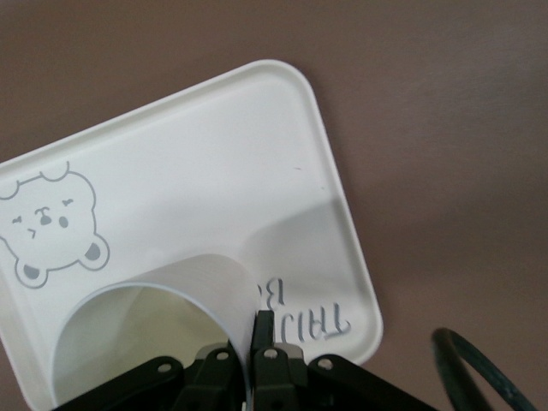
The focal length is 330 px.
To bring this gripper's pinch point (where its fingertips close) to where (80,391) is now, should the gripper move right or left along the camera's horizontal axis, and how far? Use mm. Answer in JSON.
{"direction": "left", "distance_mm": 66}

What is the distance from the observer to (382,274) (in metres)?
0.235

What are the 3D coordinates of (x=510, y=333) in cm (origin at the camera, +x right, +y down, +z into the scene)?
(16.1, 8.7, 22.6)

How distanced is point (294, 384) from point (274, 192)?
15.2 cm

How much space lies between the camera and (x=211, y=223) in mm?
248

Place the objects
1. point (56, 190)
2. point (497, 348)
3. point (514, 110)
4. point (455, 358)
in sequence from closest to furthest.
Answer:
1. point (455, 358)
2. point (514, 110)
3. point (497, 348)
4. point (56, 190)

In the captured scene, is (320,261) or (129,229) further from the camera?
(129,229)

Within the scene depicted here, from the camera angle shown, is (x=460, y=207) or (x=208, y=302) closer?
(x=208, y=302)

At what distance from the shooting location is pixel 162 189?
0.820 ft

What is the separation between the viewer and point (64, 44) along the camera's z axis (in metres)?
0.249

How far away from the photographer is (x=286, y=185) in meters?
0.235

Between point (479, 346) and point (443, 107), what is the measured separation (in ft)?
0.548

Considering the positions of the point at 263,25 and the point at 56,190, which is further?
the point at 56,190

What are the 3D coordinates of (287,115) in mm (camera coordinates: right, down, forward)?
(8, -63, 228)

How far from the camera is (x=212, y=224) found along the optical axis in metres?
0.248

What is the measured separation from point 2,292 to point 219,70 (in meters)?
0.264

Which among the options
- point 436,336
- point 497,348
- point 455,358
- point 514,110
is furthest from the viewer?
point 497,348

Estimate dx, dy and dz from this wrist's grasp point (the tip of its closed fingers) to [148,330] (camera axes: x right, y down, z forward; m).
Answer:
(-0.056, 0.005, 0.008)

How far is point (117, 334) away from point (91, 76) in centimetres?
19.7

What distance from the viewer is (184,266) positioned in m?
0.186

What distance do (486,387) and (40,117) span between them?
0.377m

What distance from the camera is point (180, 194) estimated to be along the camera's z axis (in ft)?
0.815

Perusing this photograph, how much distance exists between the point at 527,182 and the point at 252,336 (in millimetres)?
200

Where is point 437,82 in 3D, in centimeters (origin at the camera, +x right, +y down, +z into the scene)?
(10.5, -8.0, 21.3)

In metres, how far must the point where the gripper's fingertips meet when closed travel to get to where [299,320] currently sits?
0.091

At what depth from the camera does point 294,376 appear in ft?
0.360

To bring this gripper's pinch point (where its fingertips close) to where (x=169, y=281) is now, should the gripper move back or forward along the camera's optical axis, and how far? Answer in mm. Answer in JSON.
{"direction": "back", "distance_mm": 34}
